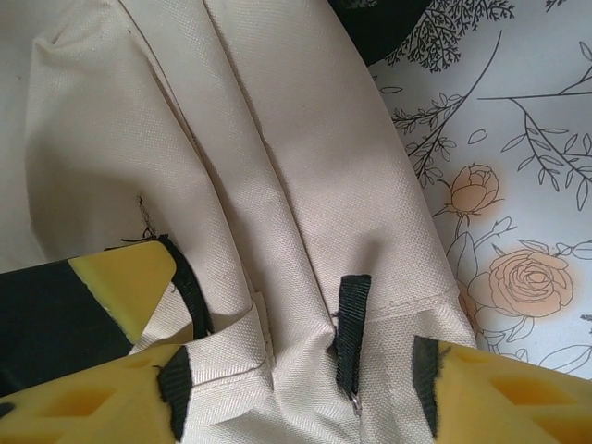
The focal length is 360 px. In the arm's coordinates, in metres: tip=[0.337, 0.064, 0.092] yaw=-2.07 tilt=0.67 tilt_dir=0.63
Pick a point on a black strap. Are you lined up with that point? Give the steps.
Black strap: at (354, 289)
Where the gripper would land if it went straight down: (362, 311)
Offset right in the image ≈ -0.003 m
Offset up in the image ≈ 0.008 m
Image right, in the arm's axes = (cos(yaw), sin(yaw)) = (cos(-2.07), sin(-2.07)) = (-0.479, -0.878)
Image up, in the arm's axes = (-sin(yaw), cos(yaw)) = (0.878, -0.479)
Move = offset right · image right + offset up · image up = -0.003 · (-0.479, -0.878) + 0.008 · (0.878, -0.479) = (0.008, -0.001) m
Goal = tip + move = (0.337, 0.064) + (0.008, -0.001) = (0.345, 0.063) m
Length of the move = √(0.008² + (-0.001)²) = 0.008 m
Lined up (within 0.02 m)? 0.008 < 0.02, so yes
